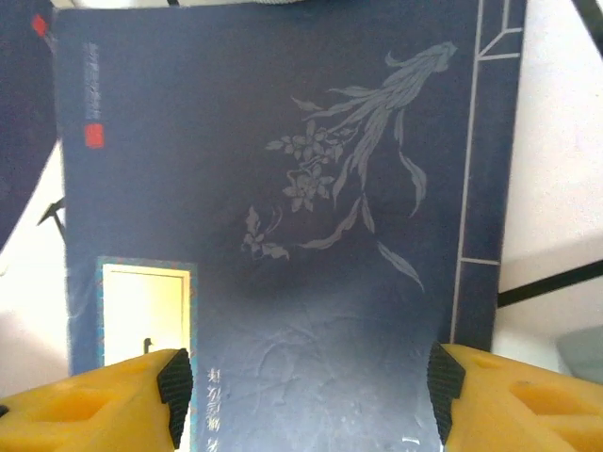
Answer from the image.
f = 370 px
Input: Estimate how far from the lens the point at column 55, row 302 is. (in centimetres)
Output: 17.4 cm.
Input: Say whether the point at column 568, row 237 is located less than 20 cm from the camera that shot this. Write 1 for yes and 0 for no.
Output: 1
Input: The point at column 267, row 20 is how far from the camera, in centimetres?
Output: 9.9 cm.
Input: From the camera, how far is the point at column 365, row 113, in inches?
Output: 3.8 in.
